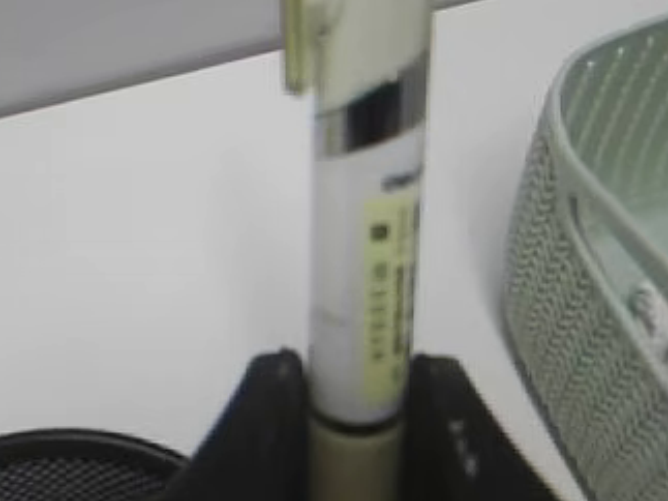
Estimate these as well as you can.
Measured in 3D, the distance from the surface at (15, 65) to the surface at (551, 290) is 178 mm.
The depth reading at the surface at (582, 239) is 240 mm.
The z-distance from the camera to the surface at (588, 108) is 278 mm.
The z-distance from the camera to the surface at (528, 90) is 369 mm.
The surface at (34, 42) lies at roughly 312 mm from the camera.
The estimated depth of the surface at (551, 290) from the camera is 262 mm.
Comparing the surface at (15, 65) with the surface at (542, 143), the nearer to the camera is the surface at (542, 143).
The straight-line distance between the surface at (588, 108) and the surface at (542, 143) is 37 mm.
